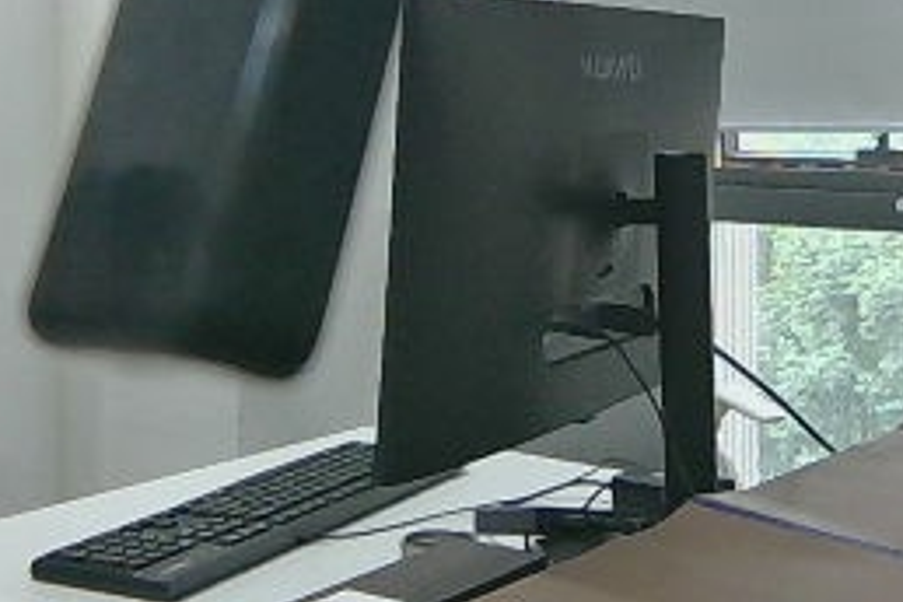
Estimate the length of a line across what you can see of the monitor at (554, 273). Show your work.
Real size ≈ 31.6 cm
Edges: (546, 432), (568, 6)
Size in pixels = sqrt((568 - 546)^2 + (432 - 6)^2) = 427 px
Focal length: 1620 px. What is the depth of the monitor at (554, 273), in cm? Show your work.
Depth = focal length * real size / size in pixels = 1620 * 31.6 / 427 = 119.9 cm
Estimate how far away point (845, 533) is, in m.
1.015
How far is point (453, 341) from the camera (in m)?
1.090
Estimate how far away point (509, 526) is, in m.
1.288
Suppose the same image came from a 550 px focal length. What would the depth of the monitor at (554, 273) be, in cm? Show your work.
Depth = focal length * real size / size in pixels = 550 * 31.6 / 427 = 40.7 cm
